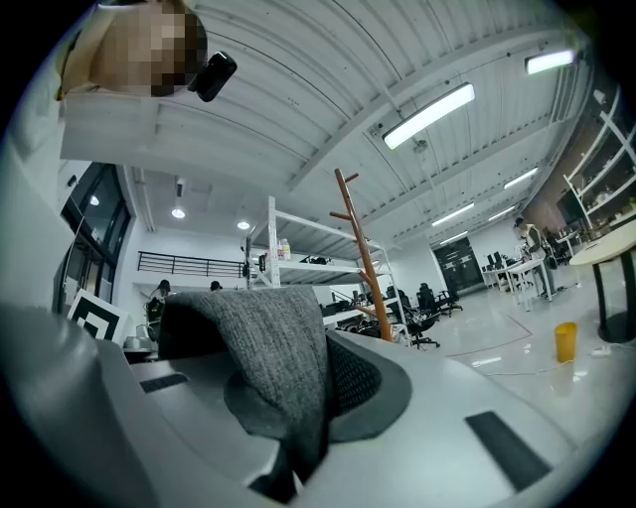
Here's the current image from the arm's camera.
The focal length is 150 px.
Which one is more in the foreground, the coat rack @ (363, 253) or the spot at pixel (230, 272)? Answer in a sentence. The coat rack @ (363, 253) sits closer.
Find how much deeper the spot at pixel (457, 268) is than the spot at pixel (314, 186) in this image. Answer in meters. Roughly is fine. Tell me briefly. 1.7 meters more distance.
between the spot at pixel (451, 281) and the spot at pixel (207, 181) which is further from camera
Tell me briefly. The spot at pixel (451, 281), I'd say.
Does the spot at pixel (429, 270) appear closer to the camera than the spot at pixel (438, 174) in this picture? No
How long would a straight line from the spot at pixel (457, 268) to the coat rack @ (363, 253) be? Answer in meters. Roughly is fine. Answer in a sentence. They're about 5.7 meters apart.
